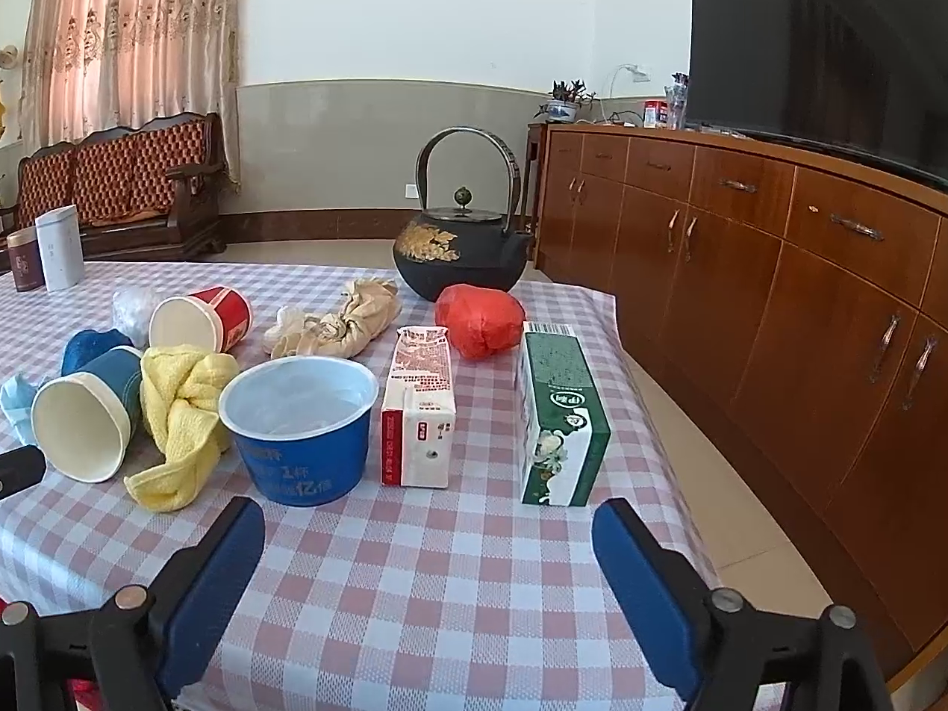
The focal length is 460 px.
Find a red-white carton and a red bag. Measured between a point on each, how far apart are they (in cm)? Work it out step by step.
Red-white carton: pixel (419, 414), depth ≈ 22.0 cm
Red bag: pixel (480, 321), depth ≈ 34.0 cm
Gap in the image plane ≈ 7.4 cm
Depth gap = 34.0 − 22.0 = 12.0 cm
Total distance = √(gap in the image plane² + depth gap²) = √(7.4² + 12.0²) = 14.1 cm
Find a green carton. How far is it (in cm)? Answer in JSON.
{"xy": [560, 418], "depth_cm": 21.5}
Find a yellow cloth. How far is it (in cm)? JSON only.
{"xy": [184, 414], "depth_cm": 22.3}
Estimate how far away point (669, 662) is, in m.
0.062
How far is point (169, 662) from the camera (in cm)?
5.6
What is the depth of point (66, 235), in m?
0.525
